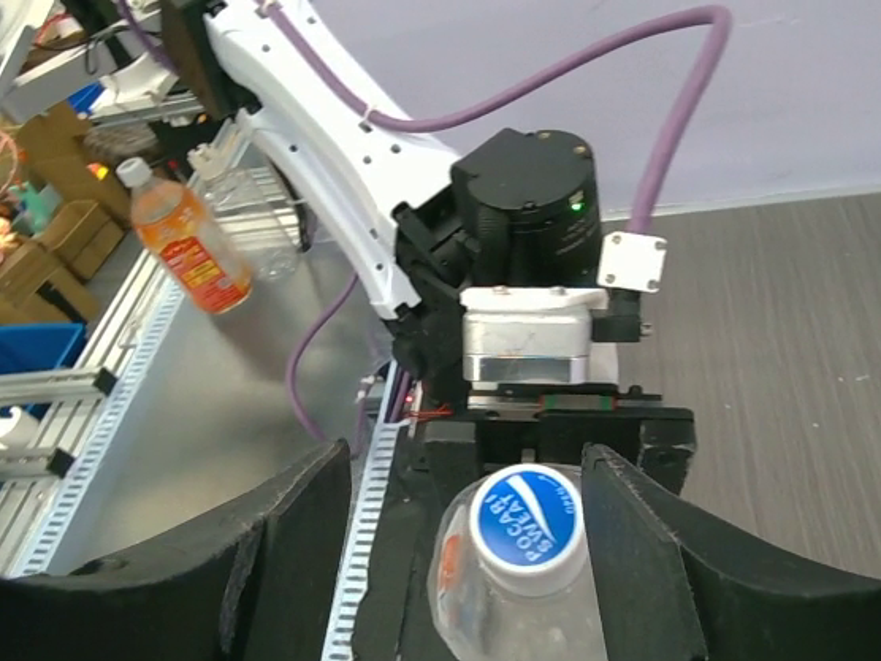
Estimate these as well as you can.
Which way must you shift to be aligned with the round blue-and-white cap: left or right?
right
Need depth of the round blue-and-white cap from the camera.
approximately 154 mm
